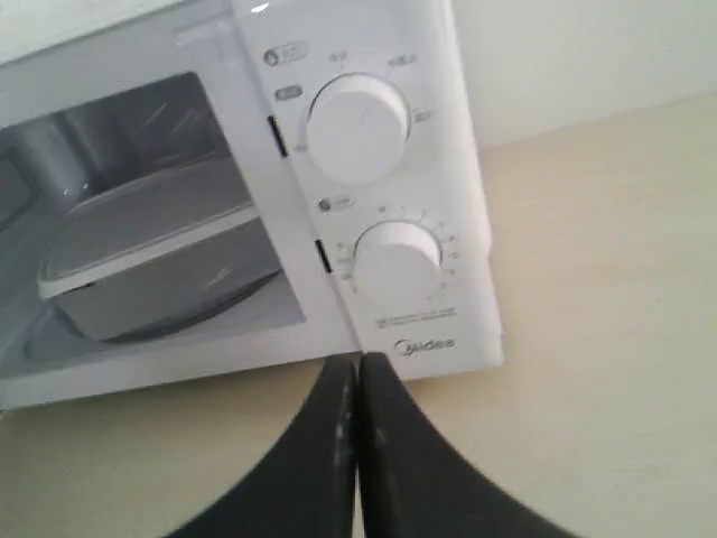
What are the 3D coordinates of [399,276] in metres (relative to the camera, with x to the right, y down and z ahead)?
(0.022, 0.016, 0.279)

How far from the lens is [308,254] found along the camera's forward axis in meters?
0.307

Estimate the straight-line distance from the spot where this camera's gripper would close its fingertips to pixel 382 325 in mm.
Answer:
200

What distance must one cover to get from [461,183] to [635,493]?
6.69 inches

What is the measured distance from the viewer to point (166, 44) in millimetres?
270

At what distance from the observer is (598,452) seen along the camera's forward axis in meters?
0.288

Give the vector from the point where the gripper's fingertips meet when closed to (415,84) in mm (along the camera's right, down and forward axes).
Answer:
(25, -101, 116)

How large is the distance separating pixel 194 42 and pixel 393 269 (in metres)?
0.147

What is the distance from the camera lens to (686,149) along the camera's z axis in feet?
1.592

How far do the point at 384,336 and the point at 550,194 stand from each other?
25.3cm

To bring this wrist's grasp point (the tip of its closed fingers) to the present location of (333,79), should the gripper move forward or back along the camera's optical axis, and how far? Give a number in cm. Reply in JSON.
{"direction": "forward", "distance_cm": 11.9}

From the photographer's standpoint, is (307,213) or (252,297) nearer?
(307,213)

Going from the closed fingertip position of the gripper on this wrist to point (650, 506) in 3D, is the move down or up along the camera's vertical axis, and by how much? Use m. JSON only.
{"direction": "down", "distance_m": 0.089}

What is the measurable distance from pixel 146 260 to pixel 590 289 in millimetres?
307

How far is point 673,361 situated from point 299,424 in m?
0.301

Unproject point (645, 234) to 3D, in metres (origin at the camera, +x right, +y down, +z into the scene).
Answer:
(0.214, -0.008, 0.413)

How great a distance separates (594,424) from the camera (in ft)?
0.991

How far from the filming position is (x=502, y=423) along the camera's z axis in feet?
1.052

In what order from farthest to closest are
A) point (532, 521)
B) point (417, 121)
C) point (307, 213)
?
point (307, 213)
point (417, 121)
point (532, 521)

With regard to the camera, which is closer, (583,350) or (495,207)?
(583,350)

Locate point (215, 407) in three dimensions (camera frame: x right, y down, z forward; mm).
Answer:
(-104, 120, 410)

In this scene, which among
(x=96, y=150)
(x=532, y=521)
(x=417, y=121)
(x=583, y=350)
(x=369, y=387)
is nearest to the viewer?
(x=532, y=521)

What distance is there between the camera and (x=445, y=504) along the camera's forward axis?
0.065 m

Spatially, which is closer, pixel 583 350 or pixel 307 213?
pixel 307 213

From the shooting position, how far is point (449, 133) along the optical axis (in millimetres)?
251

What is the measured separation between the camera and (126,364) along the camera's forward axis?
0.404 m

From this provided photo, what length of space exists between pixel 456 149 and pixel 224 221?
17.5 cm
